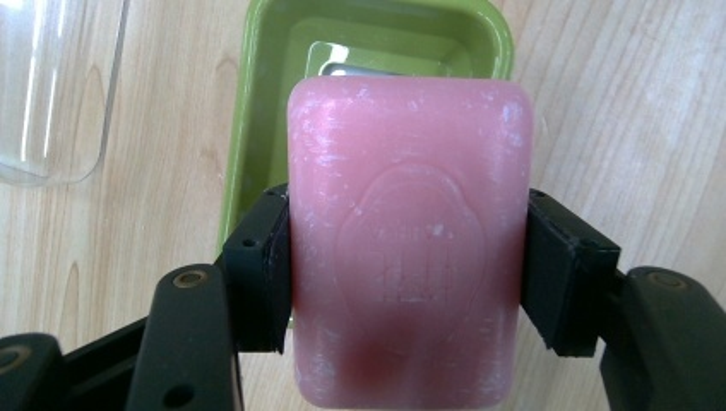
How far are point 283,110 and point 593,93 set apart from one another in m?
0.126

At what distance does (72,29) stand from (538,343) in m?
0.256

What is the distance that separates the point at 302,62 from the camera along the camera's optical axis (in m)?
0.143

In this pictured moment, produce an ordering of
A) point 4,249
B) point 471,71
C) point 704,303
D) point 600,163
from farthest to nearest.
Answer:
point 4,249
point 600,163
point 471,71
point 704,303

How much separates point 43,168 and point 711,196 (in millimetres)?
301

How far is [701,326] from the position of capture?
0.053 meters

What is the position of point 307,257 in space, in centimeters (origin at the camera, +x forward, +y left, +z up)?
(7.1, 1.1, -1.0)

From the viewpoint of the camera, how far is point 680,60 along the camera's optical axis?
14.7 cm

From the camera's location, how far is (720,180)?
0.500 feet

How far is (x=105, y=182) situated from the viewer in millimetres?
177

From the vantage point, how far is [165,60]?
0.166 m

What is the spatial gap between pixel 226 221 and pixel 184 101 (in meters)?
0.070

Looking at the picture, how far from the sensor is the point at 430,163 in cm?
6.6

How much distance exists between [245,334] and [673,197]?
0.581ft

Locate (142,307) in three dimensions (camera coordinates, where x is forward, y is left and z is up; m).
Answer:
(0.185, 0.111, -0.051)

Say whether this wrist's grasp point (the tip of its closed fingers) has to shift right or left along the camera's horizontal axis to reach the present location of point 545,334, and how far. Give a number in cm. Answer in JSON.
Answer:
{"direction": "right", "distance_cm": 2.5}

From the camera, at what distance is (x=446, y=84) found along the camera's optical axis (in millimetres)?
68

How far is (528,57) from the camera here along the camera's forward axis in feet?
0.498

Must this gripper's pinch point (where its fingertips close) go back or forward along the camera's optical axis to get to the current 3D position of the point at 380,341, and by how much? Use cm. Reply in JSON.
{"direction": "back", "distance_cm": 4.3}

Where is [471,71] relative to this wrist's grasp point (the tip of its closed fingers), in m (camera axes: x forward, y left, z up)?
(0.019, -0.029, 0.056)

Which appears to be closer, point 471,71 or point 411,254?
point 411,254

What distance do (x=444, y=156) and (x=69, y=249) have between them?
20.2cm

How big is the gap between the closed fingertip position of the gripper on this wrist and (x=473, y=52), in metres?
0.069

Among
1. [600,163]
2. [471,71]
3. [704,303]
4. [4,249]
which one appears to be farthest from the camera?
[4,249]

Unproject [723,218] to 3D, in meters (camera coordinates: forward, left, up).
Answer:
(0.154, -0.151, -0.005)

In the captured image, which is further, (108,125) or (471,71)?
(108,125)
